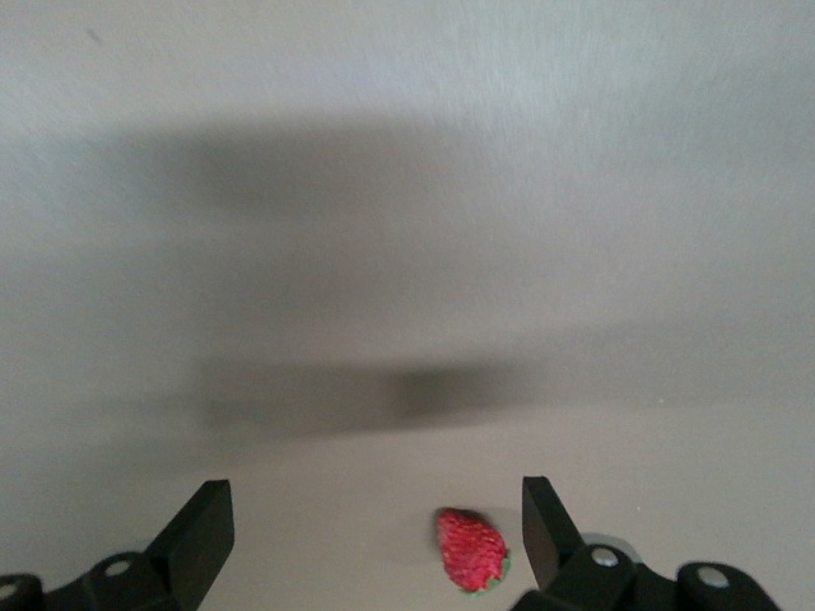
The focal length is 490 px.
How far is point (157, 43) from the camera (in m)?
0.167
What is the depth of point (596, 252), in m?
0.195
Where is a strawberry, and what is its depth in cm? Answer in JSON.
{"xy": [473, 550], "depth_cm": 22.4}
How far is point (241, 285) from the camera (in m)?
0.198
